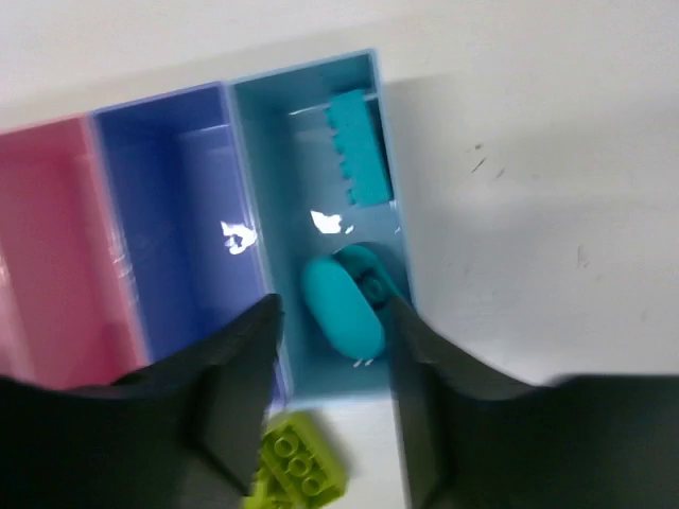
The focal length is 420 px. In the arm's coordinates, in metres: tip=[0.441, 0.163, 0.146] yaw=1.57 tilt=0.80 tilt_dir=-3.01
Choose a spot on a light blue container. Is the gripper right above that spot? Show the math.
Light blue container: at (308, 220)
Where the gripper would land: (362, 271)
Error right in the image ≈ -0.038 m
Error up in the image ≈ 0.030 m
Image right, in the arm's axes = (cos(yaw), sin(yaw)) = (cos(1.57), sin(1.57)) = (0.001, 1.000)
Image up, in the arm's axes = (-sin(yaw), cos(yaw)) = (-1.000, 0.001)
Move = error right × image right + error up × image up = -0.038 × (0.001, 1.000) + 0.030 × (-1.000, 0.001) = (-0.030, -0.038) m
Target = tip + move = (0.441, 0.163) + (-0.030, -0.038) = (0.411, 0.125) m
Length of the move = √((-0.030)² + (-0.038)²) = 0.048 m
Lined up (within 0.02 m)? 0.048 ≥ 0.02, so no
